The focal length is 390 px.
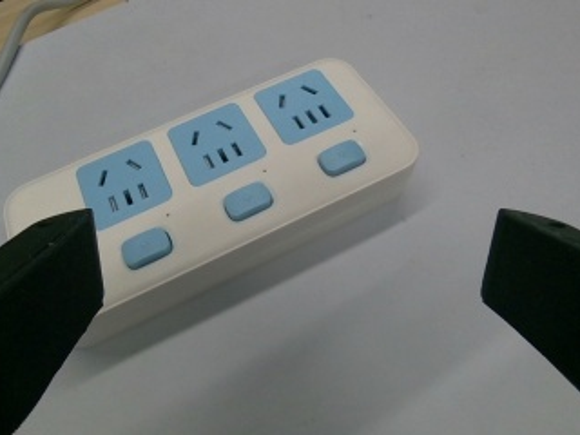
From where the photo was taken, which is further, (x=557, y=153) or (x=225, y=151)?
(x=557, y=153)

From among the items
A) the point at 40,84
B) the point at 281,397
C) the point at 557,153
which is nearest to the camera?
the point at 281,397

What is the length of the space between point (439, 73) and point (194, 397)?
0.201 m

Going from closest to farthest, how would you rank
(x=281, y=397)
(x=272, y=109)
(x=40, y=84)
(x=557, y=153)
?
(x=281, y=397)
(x=272, y=109)
(x=557, y=153)
(x=40, y=84)

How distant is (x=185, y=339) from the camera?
0.156 metres

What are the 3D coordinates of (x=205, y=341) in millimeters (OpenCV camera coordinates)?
(-34, 50, 155)

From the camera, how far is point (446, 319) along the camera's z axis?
0.157 metres

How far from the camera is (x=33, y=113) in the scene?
0.218m

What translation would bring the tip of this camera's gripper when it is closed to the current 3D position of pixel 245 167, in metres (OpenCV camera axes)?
(-0.020, -0.022, 0.047)

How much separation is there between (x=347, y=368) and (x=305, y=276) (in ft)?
0.130

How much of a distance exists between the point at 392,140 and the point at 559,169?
8.6 centimetres

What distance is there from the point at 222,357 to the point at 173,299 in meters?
0.030

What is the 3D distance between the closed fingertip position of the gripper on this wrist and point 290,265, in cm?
6.0

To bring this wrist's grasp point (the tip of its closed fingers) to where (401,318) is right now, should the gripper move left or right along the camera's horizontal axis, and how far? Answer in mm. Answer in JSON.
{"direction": "right", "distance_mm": 42}

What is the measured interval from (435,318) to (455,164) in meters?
0.076

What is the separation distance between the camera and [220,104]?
0.177 meters

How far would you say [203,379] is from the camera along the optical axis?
0.488ft

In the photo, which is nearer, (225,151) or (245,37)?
(225,151)

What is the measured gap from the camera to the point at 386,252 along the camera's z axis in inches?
6.74

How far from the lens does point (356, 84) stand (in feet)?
0.584

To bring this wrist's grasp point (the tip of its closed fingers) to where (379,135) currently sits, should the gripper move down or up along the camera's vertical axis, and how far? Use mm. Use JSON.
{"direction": "up", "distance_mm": 36}

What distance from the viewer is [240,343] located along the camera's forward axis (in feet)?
0.507

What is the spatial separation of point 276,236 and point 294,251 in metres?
0.023

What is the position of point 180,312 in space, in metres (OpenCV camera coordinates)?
(-0.046, 0.040, 0.161)

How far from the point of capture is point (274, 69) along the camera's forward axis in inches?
8.86

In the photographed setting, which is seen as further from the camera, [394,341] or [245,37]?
[245,37]

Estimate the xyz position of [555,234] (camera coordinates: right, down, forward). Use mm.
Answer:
(50, 3, 78)
